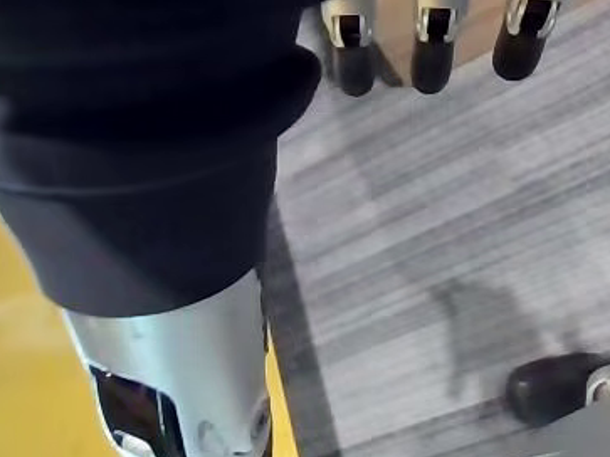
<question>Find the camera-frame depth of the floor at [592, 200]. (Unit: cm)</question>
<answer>Along the camera's viewing axis, the floor at [592, 200] is 55.2 cm out.</answer>
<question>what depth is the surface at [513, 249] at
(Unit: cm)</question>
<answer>Along the camera's viewing axis, the surface at [513, 249] is 58.3 cm out.</answer>
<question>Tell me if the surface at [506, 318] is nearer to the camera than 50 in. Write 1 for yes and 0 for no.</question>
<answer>1</answer>
